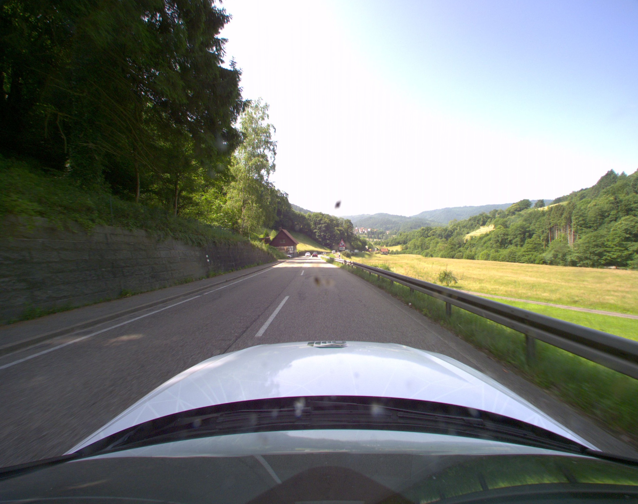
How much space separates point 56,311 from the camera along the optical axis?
587cm

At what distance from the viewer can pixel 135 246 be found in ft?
29.4

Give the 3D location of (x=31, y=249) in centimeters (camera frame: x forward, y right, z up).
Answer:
(573, -702, 3)

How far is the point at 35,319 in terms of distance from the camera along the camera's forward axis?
533 cm

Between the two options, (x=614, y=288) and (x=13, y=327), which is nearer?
(x=13, y=327)

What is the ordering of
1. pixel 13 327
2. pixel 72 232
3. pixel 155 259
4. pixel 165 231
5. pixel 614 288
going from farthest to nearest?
pixel 614 288 > pixel 165 231 > pixel 155 259 > pixel 72 232 > pixel 13 327

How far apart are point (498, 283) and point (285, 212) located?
207 feet

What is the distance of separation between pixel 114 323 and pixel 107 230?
426 centimetres

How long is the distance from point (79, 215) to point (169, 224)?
13.2ft

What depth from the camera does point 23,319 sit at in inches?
205

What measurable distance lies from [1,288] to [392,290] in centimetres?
979

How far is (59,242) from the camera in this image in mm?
6392

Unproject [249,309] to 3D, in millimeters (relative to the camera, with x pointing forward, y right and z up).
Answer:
(6399, -1981, -1566)

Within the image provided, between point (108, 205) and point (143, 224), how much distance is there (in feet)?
4.14

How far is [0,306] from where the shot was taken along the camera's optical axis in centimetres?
498

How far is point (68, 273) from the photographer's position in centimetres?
640

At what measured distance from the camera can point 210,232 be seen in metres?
16.1

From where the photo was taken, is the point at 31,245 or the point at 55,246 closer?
the point at 31,245

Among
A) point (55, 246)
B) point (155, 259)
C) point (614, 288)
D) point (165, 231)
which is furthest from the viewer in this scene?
point (614, 288)

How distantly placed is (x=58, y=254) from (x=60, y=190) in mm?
3714

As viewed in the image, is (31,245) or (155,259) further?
(155,259)

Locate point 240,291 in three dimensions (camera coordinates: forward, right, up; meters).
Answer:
(9.42, -3.29, -1.61)

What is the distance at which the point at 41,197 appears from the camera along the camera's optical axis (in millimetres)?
6826
